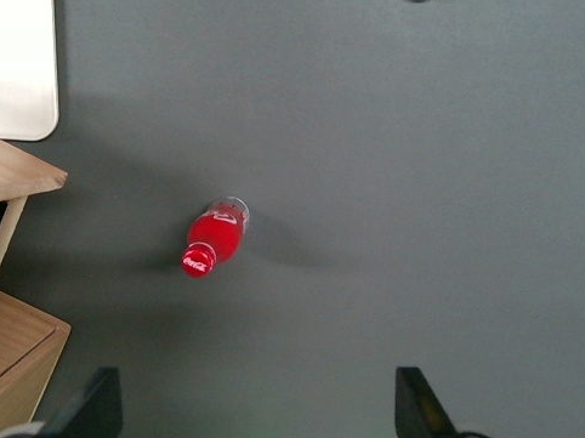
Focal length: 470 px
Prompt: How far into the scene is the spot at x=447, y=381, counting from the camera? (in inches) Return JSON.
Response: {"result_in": 25.6}

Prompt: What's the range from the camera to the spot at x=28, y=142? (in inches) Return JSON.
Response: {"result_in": 22.8}

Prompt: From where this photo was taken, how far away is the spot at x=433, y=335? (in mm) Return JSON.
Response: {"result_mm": 634}

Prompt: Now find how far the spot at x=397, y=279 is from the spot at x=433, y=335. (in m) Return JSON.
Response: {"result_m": 0.096}

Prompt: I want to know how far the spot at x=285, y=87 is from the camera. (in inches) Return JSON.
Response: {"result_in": 22.1}

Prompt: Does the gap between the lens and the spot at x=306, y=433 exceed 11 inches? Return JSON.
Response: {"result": true}

